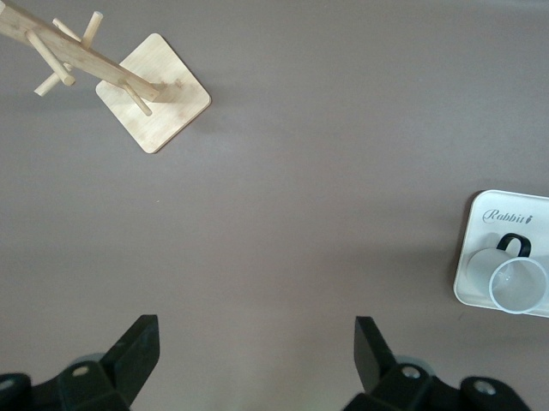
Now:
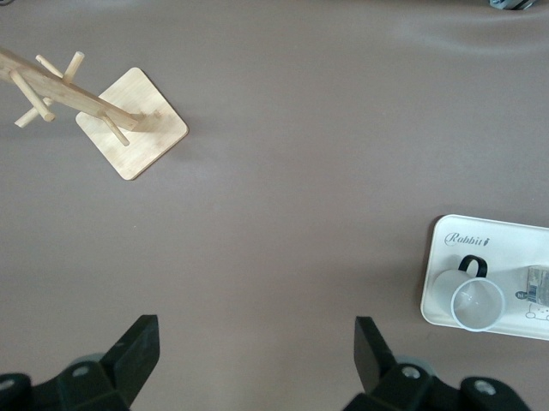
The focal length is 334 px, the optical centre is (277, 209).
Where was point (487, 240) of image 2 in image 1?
[530, 217]
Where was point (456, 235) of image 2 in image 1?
[496, 211]
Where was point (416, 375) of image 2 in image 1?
on the gripper
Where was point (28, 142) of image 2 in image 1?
[50, 115]
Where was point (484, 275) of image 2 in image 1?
[527, 254]
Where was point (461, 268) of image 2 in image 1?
[499, 247]
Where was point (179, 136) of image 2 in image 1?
[202, 107]
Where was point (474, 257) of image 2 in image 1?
[516, 235]
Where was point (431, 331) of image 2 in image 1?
[464, 313]
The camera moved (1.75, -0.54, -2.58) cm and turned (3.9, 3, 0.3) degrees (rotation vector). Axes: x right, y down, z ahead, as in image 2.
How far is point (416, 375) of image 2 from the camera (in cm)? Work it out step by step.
In image 1: it moves with the camera, so can't triangulate
Depth ≈ 10.3 cm
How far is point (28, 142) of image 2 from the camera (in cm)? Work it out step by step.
In image 1: (50, 115)
Lens distortion: small
Without the rotation = (50, 115) rotated by (-3.9, -3, -0.3) degrees = (27, 137)
Disparity in y = 137 - 142 = -5 px, too small to triangulate
Depth ≈ 64.8 cm
